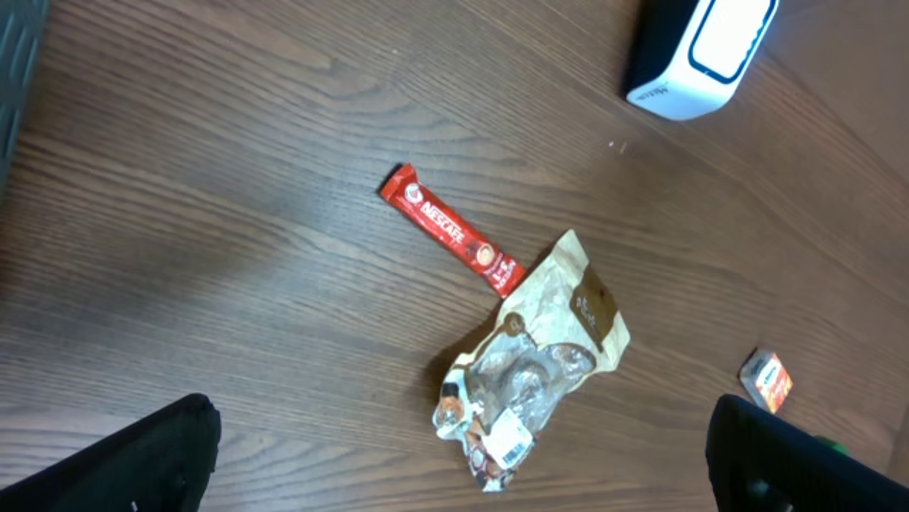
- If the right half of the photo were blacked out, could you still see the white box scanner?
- no
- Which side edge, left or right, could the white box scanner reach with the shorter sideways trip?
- right
